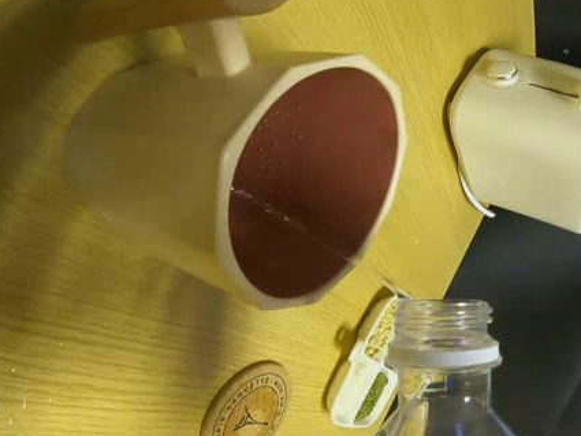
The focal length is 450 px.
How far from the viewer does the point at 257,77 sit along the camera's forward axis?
0.323ft

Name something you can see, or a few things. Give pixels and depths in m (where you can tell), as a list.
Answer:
- cup (252, 171)
- coaster (244, 414): 0.273 m

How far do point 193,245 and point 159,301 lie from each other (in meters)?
0.140

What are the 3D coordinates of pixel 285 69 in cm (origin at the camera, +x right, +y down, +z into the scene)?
(-0.4, -3.9, 9.7)

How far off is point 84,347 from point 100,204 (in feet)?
0.304

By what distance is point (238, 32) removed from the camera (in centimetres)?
9.7

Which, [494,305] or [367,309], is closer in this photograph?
[367,309]

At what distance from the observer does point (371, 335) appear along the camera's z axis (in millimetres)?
380

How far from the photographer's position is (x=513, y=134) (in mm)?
376

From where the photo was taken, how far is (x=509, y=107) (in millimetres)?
371

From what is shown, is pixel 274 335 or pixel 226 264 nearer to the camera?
pixel 226 264

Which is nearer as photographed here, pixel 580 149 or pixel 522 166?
pixel 580 149

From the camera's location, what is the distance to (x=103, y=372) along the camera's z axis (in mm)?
200

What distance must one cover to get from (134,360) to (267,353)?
110mm

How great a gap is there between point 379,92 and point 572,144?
0.979 ft

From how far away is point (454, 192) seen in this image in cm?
52.7

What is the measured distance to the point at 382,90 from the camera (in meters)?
0.129

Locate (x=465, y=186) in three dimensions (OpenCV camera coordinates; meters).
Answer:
(0.211, -0.051, 0.529)
